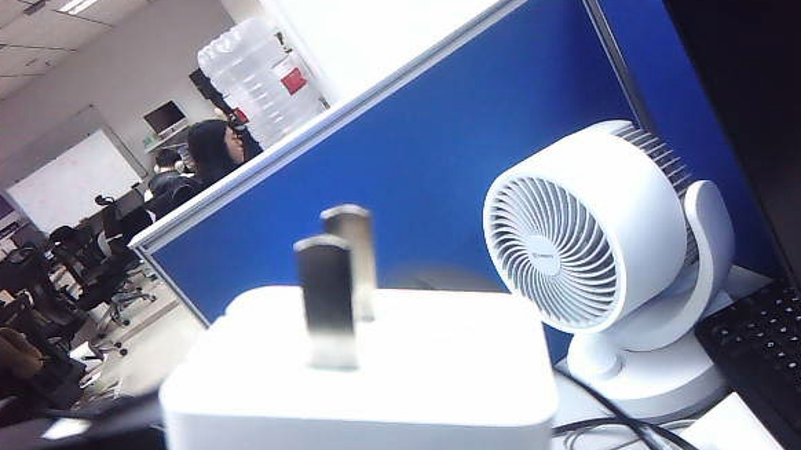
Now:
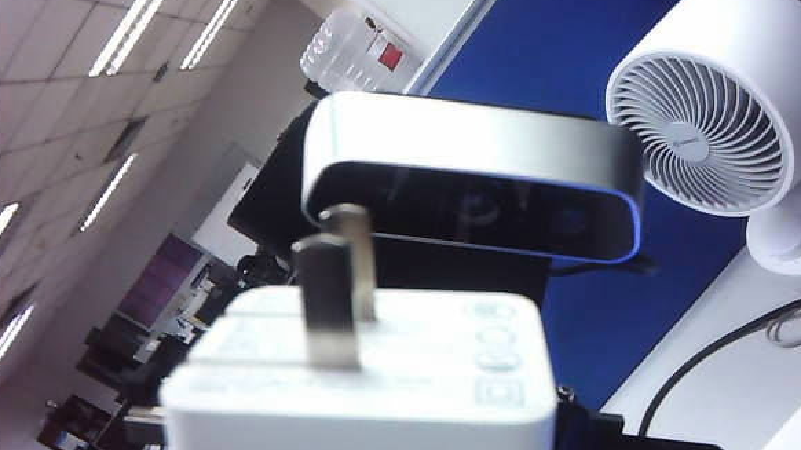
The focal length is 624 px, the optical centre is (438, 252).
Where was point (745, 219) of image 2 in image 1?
[571, 335]
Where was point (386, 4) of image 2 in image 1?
[303, 29]
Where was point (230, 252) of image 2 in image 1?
[44, 218]
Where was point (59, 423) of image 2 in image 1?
out of view
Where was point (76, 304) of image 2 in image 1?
out of view
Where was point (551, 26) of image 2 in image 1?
[457, 116]
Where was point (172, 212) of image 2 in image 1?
out of view
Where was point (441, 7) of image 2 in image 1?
[357, 55]
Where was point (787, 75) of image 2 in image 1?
[637, 227]
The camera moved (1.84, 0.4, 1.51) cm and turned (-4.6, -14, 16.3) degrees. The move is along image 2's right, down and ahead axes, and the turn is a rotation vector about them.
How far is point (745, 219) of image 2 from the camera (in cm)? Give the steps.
Match in image 1: (571, 335)
Lens distortion: small
With the camera's turn undone = (571, 335) rotated by (4.6, 14, -16.3) degrees = (752, 223)
Shift in x = 752 - 745 = 7 px, too small to triangulate
Depth ~ 71.9 cm
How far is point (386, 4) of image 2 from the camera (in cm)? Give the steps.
Match in image 1: (303, 29)
Lens distortion: small
With the camera's turn undone = (303, 29) rotated by (4.6, 14, -16.3) degrees = (390, 6)
Shift in x = 390 - 386 = 4 px, too small to triangulate
Depth ~ 157.7 cm
